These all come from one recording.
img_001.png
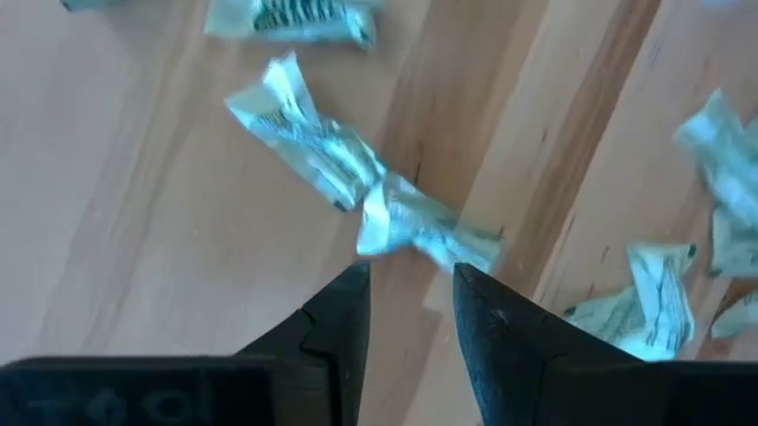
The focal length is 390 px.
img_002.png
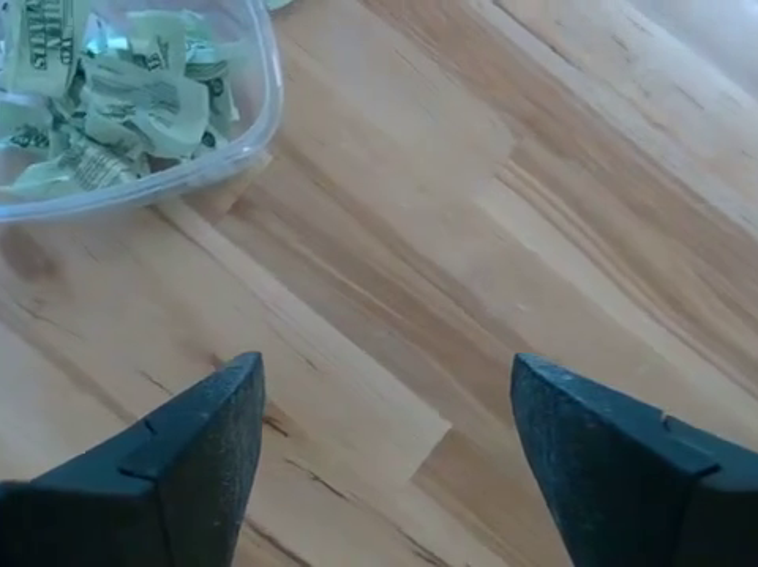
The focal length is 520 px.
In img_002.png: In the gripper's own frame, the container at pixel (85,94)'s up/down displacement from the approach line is 5 centimeters up.
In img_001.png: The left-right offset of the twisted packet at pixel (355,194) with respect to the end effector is 2 centimeters to the left.
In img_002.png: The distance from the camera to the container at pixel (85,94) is 22 centimeters.
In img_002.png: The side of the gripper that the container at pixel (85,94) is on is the left.
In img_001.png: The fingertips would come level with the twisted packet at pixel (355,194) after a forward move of 4 centimeters.
